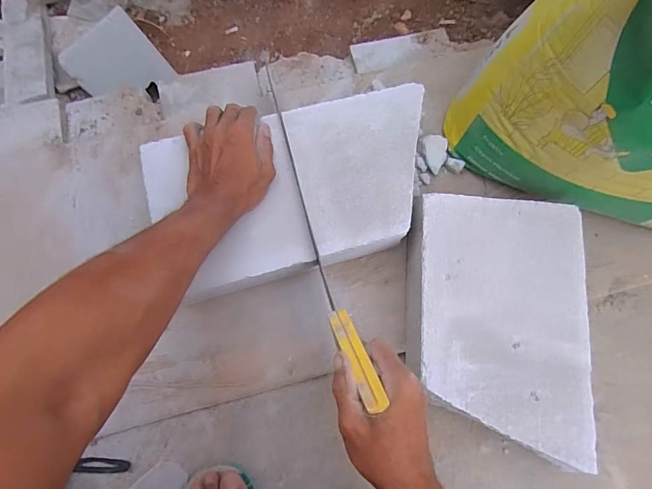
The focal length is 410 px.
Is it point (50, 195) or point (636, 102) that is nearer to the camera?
point (636, 102)

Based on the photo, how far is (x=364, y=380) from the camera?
1.254 feet

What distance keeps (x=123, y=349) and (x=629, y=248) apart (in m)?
0.631

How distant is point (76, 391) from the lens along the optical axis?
0.793 feet

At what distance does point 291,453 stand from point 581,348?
364mm

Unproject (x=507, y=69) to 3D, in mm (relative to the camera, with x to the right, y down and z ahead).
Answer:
(201, -194, 464)

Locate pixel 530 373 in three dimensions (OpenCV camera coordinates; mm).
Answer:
(229, 146, 467)

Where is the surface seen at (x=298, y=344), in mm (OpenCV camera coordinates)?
(-36, 129, 531)

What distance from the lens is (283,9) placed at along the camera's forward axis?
91.3 cm

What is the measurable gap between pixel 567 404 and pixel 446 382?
136 mm

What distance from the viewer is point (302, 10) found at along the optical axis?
0.907m

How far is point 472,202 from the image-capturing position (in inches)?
19.73

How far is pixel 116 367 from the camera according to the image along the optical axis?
0.277 meters

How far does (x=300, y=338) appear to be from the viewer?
53.2 centimetres

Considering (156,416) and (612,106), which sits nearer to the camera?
(612,106)

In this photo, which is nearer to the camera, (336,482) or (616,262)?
(336,482)

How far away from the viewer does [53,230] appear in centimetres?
54.7

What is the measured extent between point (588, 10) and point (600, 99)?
0.250 ft

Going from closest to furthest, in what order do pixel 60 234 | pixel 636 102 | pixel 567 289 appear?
pixel 636 102 → pixel 567 289 → pixel 60 234

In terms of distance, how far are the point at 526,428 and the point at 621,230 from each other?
0.316 m

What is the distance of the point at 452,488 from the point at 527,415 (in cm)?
13.9

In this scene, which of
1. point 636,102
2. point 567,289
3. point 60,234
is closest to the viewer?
point 636,102

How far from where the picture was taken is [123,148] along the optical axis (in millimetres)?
593
